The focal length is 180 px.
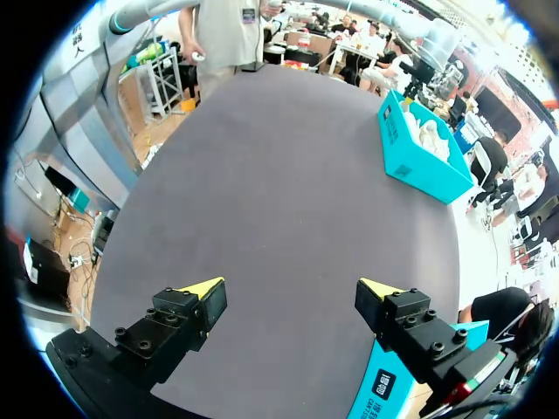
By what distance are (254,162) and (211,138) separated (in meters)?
0.155

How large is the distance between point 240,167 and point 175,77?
7.014 feet

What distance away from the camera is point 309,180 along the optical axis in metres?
0.419

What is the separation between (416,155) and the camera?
14.94 inches

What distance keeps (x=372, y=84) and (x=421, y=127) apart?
6.224ft

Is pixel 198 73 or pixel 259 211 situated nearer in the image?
pixel 259 211

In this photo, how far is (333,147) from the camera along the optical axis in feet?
1.585

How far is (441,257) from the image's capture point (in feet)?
1.268

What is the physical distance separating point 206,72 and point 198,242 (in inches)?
34.79

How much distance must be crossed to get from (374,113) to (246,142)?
0.551 m

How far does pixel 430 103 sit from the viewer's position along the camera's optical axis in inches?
111.22

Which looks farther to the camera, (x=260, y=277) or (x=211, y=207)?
(x=211, y=207)

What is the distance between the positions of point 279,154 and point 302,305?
1.134ft

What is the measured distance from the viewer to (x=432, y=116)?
20.75 inches

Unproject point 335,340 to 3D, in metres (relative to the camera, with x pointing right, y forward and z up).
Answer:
(0.081, 0.279, -0.237)

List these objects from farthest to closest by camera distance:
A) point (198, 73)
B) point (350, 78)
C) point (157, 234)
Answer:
point (350, 78), point (198, 73), point (157, 234)

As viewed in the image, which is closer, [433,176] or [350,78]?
[433,176]

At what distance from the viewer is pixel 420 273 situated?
14.15 inches

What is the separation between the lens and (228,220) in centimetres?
35.0

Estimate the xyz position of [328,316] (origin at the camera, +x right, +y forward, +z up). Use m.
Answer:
(0.068, 0.299, -0.189)

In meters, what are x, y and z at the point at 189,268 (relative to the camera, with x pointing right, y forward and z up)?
(-0.192, 0.297, -0.101)

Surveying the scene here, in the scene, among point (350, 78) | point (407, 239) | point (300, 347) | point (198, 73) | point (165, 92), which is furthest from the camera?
point (350, 78)

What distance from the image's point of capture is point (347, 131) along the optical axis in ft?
1.736
